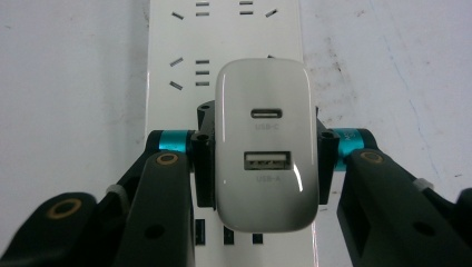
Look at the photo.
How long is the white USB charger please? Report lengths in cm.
5.9 centimetres
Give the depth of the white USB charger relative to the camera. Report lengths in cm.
7.9 centimetres
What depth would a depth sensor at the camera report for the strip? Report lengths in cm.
13.6 centimetres
